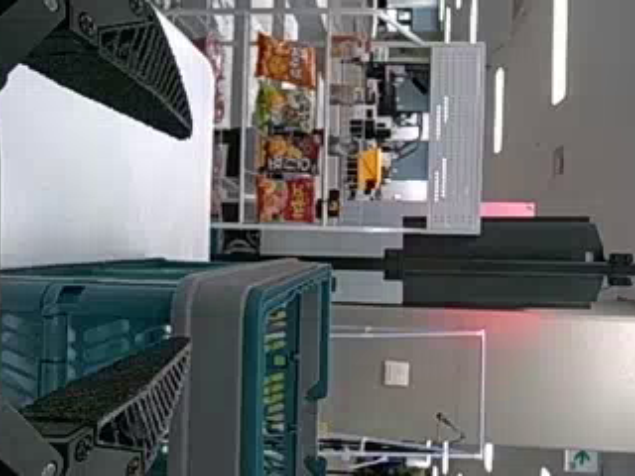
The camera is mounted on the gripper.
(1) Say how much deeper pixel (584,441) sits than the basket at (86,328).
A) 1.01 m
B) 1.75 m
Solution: B
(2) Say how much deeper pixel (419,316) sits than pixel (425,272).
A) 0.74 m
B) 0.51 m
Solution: A
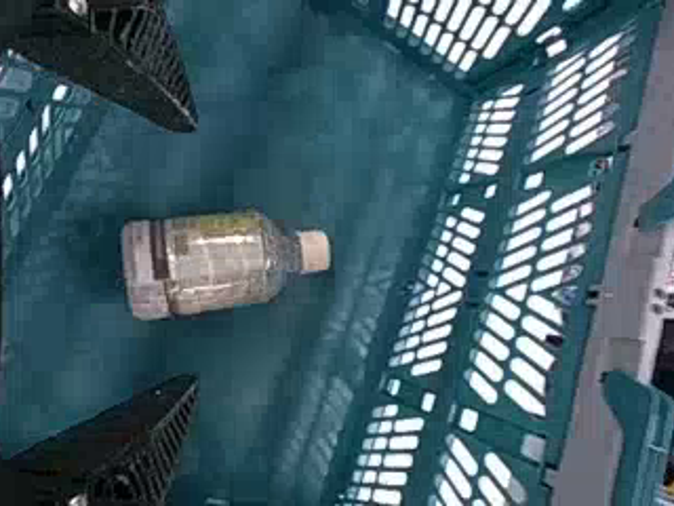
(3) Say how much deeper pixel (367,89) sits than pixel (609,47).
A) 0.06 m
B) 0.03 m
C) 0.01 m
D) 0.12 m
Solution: D
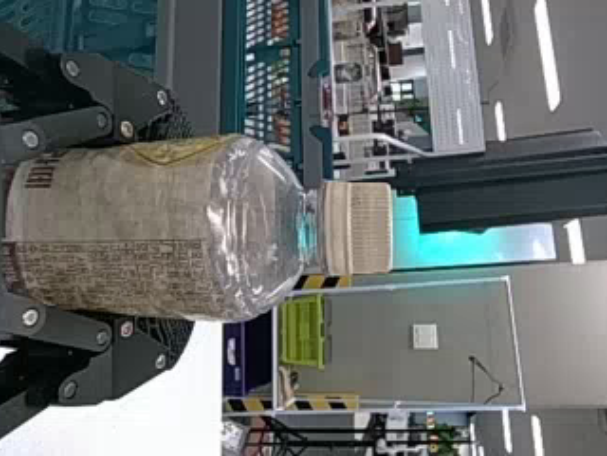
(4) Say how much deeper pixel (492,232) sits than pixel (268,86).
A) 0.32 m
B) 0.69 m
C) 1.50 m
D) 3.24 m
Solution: C
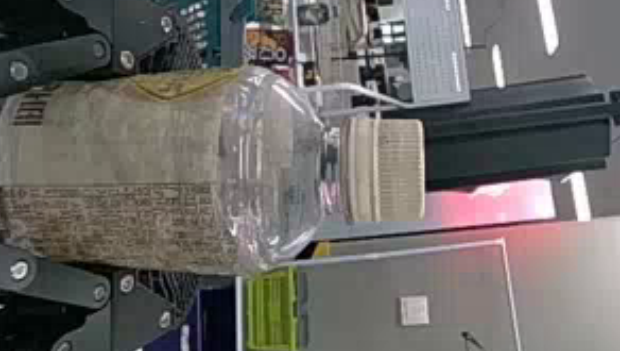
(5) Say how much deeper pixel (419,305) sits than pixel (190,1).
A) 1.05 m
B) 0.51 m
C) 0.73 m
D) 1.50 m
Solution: D
